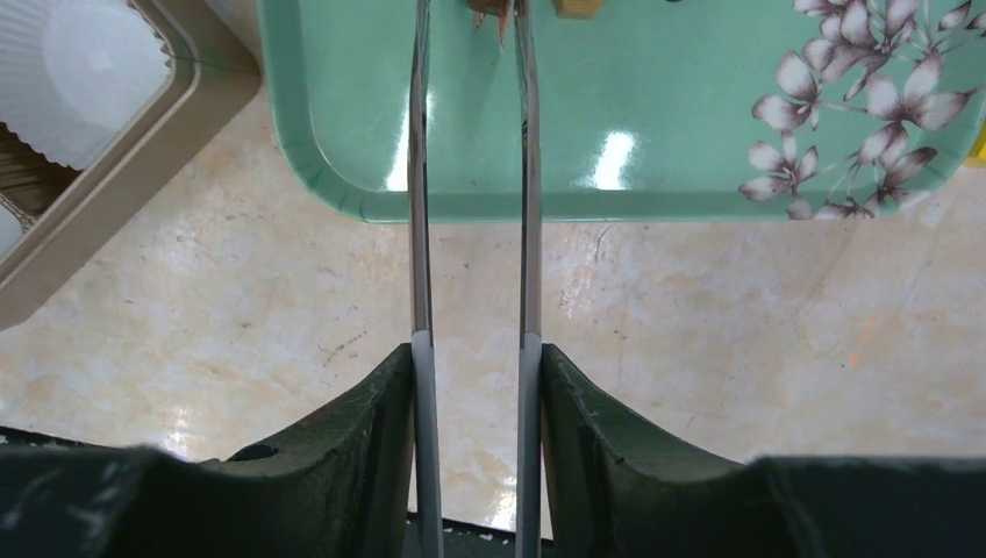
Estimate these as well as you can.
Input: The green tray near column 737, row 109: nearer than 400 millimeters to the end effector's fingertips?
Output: yes
